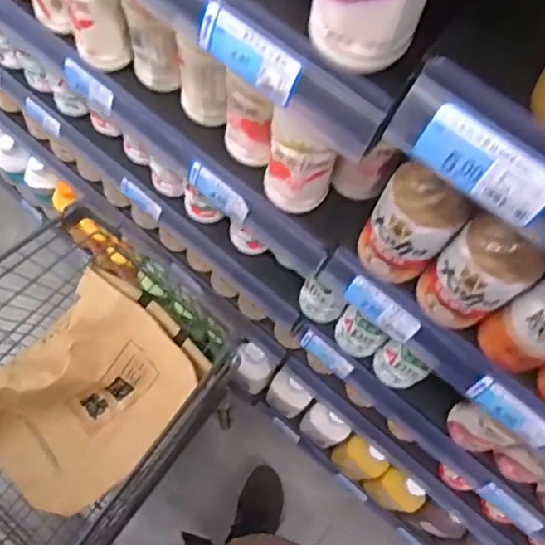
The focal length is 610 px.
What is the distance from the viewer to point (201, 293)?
1.156m

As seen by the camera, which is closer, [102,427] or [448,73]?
[448,73]

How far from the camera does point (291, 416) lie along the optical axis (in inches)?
53.44

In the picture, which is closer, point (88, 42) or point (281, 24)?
point (281, 24)

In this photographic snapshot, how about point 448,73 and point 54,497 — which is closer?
point 448,73

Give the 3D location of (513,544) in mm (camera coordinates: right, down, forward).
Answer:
(392, 447, 1009)

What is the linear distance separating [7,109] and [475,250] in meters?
1.060

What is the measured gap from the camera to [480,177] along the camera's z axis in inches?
14.16

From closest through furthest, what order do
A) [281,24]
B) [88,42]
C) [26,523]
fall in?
[281,24], [88,42], [26,523]

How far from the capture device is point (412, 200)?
48.6cm

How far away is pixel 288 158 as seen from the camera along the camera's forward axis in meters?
0.556

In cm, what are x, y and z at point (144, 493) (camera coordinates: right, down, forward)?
(-25.1, 43.6, 115.6)

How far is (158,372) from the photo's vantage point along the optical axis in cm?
105.0

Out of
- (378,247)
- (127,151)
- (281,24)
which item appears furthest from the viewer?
(127,151)

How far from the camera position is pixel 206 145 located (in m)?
0.673

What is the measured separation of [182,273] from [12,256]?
34.9 cm

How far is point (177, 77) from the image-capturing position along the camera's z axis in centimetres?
65.9

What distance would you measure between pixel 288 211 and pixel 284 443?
945mm

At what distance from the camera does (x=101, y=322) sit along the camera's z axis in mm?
1045

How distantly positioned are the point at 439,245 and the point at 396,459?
73.1 cm

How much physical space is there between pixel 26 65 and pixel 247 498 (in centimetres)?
103.5

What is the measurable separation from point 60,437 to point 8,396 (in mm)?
124

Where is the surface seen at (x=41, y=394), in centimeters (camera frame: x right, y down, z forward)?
(-41.7, 22.0, 105.5)
